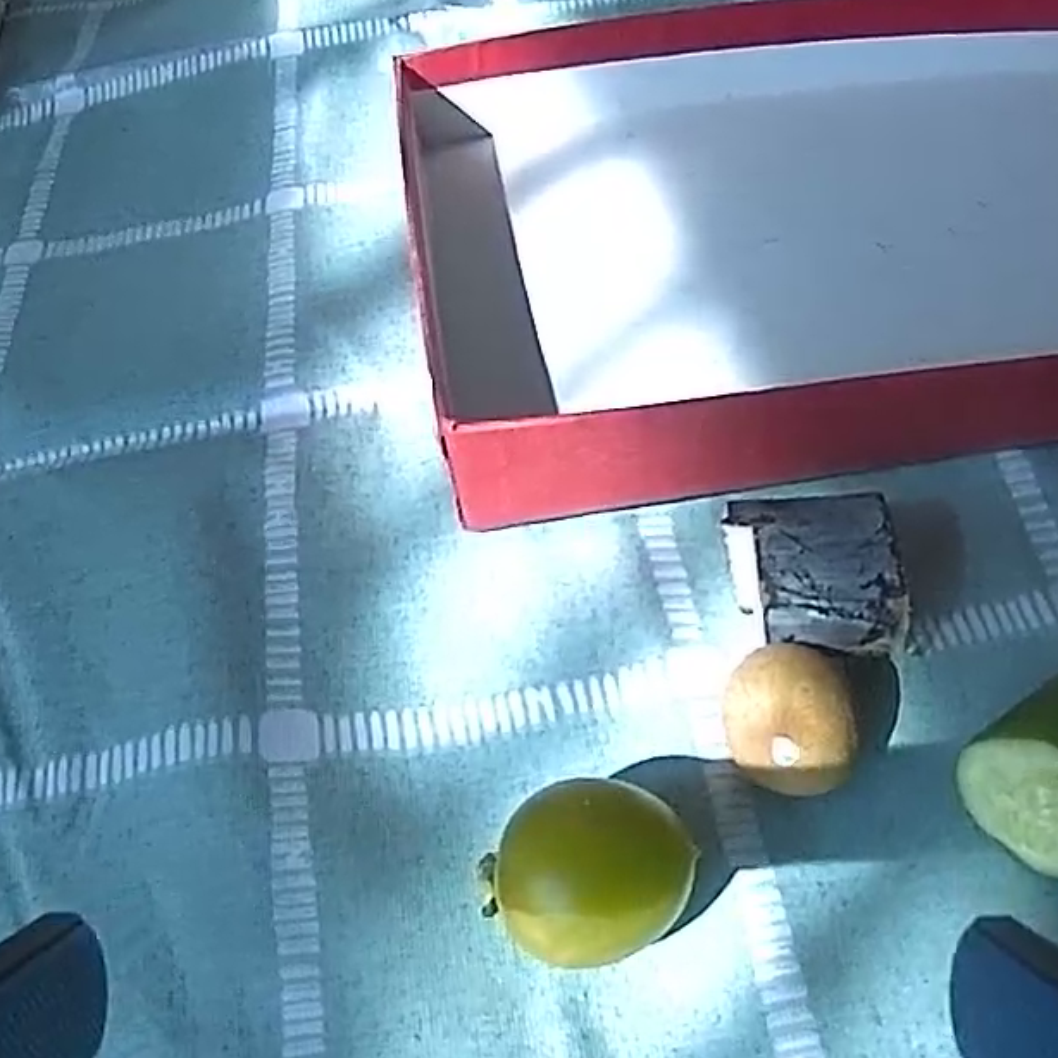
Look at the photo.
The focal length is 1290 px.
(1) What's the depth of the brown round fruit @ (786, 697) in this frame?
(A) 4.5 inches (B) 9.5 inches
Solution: (B)
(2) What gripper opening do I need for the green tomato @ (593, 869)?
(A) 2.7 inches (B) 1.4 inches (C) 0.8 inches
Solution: (B)
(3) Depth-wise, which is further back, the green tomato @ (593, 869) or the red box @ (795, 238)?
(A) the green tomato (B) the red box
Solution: (B)
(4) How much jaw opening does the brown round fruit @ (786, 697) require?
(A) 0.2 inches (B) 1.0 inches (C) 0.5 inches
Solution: (B)
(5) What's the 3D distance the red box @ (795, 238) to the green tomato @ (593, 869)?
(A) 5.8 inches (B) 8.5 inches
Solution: (B)
